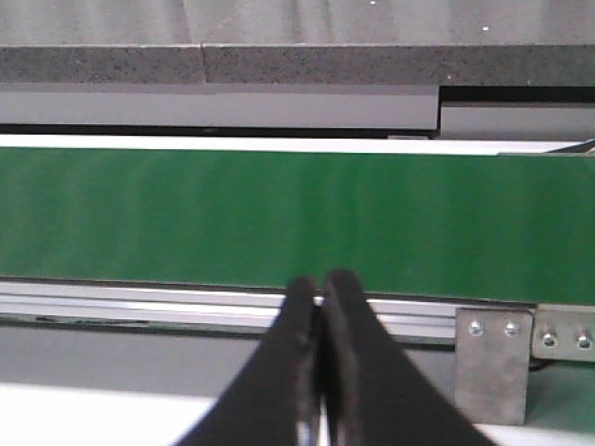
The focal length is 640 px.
To fit around the metal bracket, the fingers should spread 33 mm.
Relative to the camera, the green belt sits at a depth of 362 mm.
Judging by eye, the metal bracket is 298 mm from the camera.
